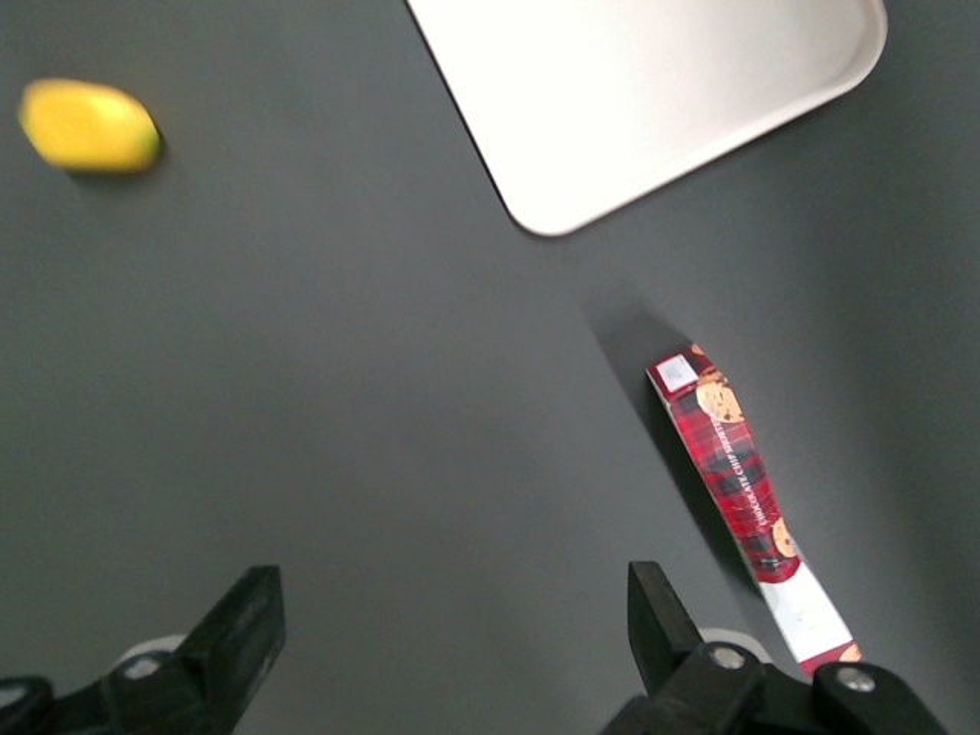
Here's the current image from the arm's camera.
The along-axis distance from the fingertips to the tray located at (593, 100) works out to 28 centimetres.
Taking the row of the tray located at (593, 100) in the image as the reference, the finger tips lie below it.
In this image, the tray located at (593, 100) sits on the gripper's right.
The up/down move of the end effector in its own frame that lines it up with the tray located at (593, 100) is 20 centimetres up.
